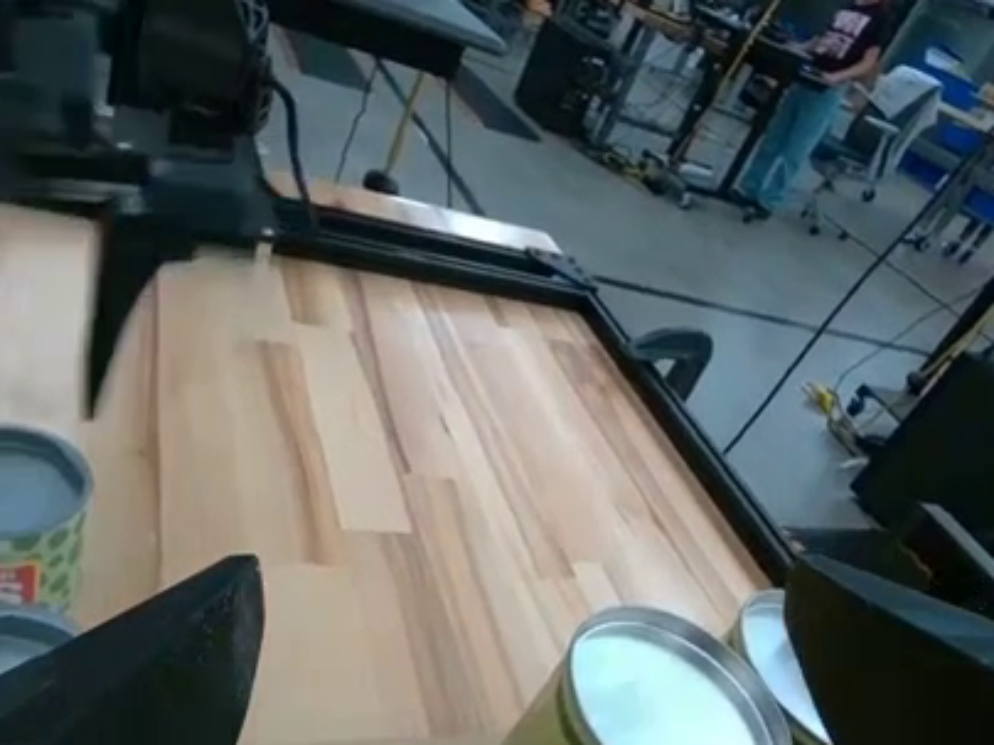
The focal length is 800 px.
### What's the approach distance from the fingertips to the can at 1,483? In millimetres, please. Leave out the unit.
189

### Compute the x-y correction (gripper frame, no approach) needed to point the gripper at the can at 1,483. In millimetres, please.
191 to the left, 66 down

